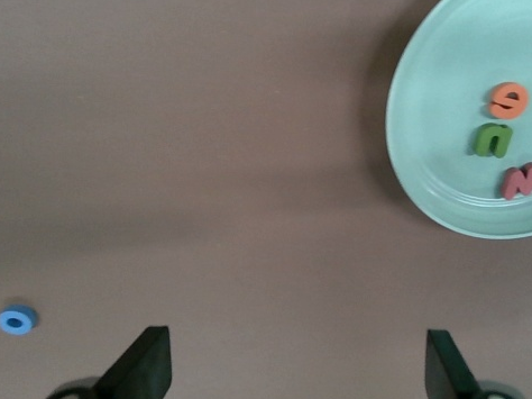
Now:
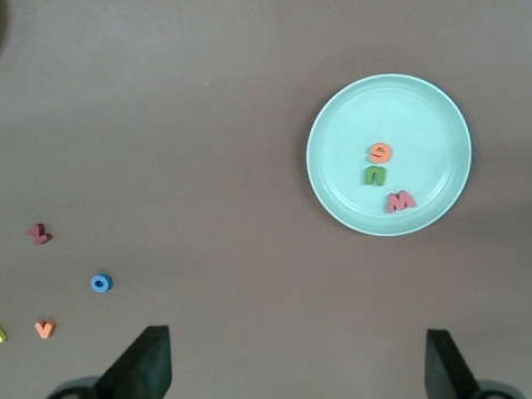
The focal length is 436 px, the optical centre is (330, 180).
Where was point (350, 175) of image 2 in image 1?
[451, 138]
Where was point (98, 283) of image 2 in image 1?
[12, 322]
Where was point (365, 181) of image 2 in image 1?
[474, 149]
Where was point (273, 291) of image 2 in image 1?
[307, 316]
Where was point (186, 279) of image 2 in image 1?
[165, 306]
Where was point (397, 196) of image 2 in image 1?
[522, 173]
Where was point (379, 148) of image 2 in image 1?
[511, 94]
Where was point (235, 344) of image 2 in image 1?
[246, 387]
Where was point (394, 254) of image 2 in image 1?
[500, 258]
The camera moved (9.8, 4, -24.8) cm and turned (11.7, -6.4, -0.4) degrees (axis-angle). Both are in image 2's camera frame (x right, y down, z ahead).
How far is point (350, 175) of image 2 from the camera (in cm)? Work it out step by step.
In image 1: (451, 138)
Lens distortion: small
Without the rotation = (451, 138) rotated by (-11.7, 6.4, 0.4) degrees = (506, 229)
Shift in x = 506 - 350 = 156 px
Pixels from centre = 506 - 330 = 176 px
Depth = (focal length × move right - pixels from centre × move ahead) / shift = (436 × 9.8 - 176 × (-24.8)) / 156 = (4272.8 - (-4364.8)) / 156 = 8637.6 / 156 = 55.4 cm
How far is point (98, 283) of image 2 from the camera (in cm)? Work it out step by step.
In image 1: (12, 322)
Lens distortion: small
Without the rotation = (12, 322) rotated by (-11.7, 6.4, 0.4) degrees = (56, 412)
Shift in y = 412 - 283 = 129 px
Pixels from centre = 412 - 180 = 232 px
Depth = (focal length × move down - pixels from centre × move ahead) / shift = (436 × 4 - 232 × (-24.8)) / 129 = (1744 - (-5753.6)) / 129 = 7497.6 / 129 = 58.1 cm
